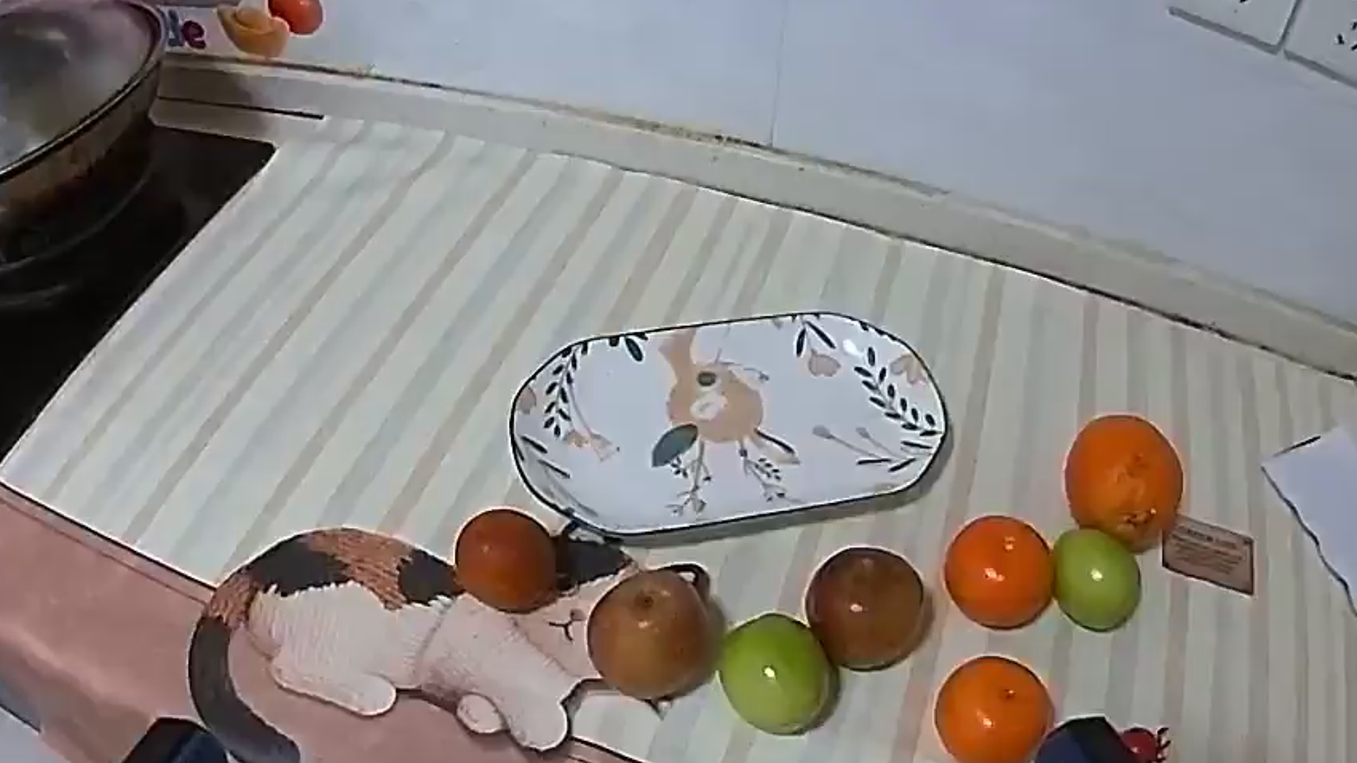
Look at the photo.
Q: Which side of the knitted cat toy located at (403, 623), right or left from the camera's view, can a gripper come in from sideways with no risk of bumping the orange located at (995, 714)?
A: left
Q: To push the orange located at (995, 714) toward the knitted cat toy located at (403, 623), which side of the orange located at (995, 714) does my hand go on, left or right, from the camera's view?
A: right
